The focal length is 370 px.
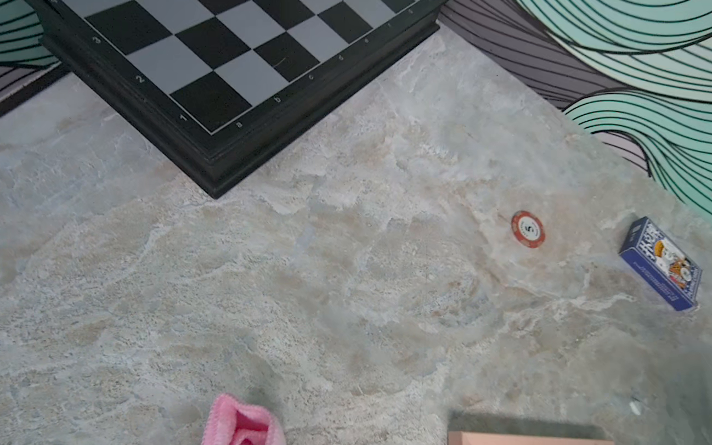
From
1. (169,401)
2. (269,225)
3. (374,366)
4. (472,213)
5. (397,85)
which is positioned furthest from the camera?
(397,85)

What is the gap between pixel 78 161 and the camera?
0.968 feet

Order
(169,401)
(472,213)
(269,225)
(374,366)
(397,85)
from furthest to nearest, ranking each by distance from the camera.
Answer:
(397,85), (472,213), (269,225), (374,366), (169,401)

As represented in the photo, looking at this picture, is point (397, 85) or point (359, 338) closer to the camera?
point (359, 338)

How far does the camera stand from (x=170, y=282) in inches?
10.50

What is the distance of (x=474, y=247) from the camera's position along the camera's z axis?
340 mm

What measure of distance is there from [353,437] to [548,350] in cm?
18.9

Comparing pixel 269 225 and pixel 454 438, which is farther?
pixel 269 225

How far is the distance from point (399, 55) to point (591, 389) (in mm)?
374

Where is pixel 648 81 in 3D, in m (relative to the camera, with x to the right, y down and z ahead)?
(0.358, -0.161, 0.429)

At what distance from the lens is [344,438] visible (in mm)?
241

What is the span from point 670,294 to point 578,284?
119 mm

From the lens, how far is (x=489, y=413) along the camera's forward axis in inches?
10.59

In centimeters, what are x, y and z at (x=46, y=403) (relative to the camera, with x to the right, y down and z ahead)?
(-17.4, 9.7, 22.1)

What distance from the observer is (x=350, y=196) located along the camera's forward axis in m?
0.334

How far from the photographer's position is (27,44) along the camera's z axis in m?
0.335

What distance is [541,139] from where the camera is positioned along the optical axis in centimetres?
43.8

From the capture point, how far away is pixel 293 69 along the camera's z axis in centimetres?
32.8

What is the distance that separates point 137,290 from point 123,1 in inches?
8.09

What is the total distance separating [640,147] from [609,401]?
0.339 meters

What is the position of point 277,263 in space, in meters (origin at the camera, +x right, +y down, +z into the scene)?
(-0.058, 0.031, 0.290)

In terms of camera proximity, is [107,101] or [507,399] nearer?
[507,399]

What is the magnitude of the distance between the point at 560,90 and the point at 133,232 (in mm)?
506
